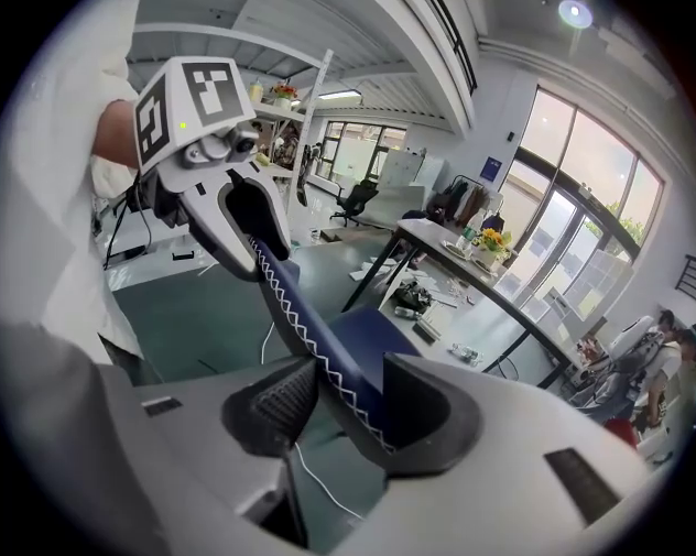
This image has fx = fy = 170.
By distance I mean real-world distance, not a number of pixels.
need distance the spot at [259, 157] to the spot at [349, 177]
=> roughly 4.33 meters
What distance is the spot at [259, 157] from the camera at?
=> roughly 1.03 meters
I need to know which is nearer the camera, the spot at [349, 177] or the spot at [345, 384].
=> the spot at [345, 384]
I'd like the distance from the camera to the spot at [388, 229].
=> roughly 3.47 meters
Please tell me the depth of the spot at [323, 193] as seen from the camera.
=> roughly 5.19 meters
Find how much deeper the spot at [424, 322] is than the spot at [198, 213] in this image.
=> roughly 1.19 meters
